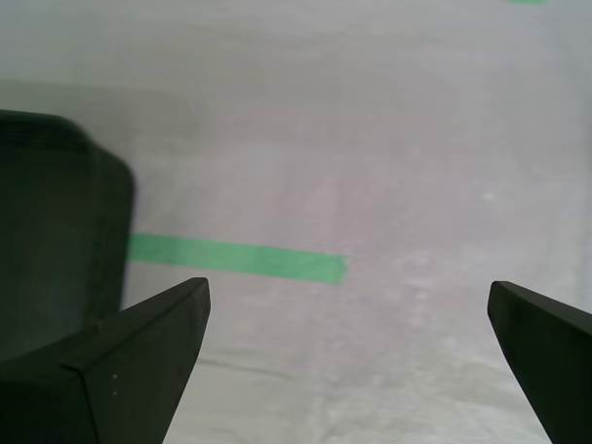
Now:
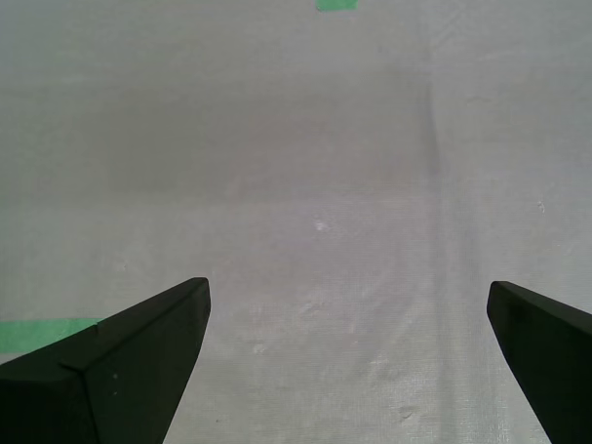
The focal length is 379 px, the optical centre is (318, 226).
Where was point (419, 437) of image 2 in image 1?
hidden
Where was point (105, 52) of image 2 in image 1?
[313, 9]
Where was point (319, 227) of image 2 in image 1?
[488, 198]
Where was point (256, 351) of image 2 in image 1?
[421, 297]
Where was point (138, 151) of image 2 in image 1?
[335, 105]
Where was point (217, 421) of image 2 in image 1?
[381, 352]
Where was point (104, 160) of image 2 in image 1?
[304, 109]
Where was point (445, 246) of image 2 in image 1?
out of view
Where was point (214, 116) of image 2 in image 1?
[406, 84]
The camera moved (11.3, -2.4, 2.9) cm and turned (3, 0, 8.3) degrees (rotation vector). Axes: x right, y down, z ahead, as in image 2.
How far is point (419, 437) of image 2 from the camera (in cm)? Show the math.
Same point in image 1: hidden, so can't triangulate
Estimated depth ~ 21.7 cm
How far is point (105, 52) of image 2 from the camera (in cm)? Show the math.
Same point in image 1: (313, 9)
Lens distortion: small
With the camera's turn undone = (313, 9) rotated by (-3, 0, -8.3) degrees = (284, 37)
Shift in x = 284 - 105 = 179 px
Pixels from centre = 284 - 318 = -34 px
Depth = (focal length * move right - pixels from centre * move ahead) / shift = (379 * 11.3 - (-34) * 2.9) / 179 = (4282.7 - (-98.6)) / 179 = 4381.3 / 179 = 24.5 cm
